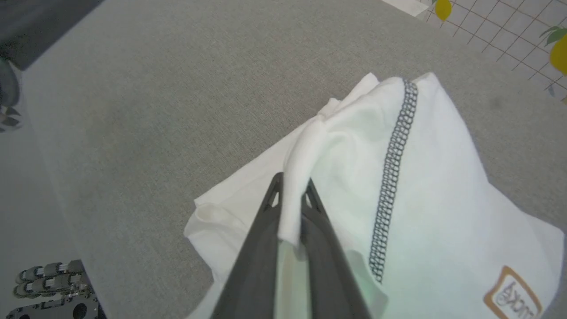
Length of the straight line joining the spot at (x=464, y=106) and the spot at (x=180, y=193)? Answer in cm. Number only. 27.0
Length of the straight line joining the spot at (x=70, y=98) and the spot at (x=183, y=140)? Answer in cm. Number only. 17.4
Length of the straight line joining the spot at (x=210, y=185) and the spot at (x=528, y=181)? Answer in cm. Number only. 25.7
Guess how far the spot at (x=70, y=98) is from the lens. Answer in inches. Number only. 9.7
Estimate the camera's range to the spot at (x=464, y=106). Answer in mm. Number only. 202
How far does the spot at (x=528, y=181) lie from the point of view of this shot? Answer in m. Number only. 0.166
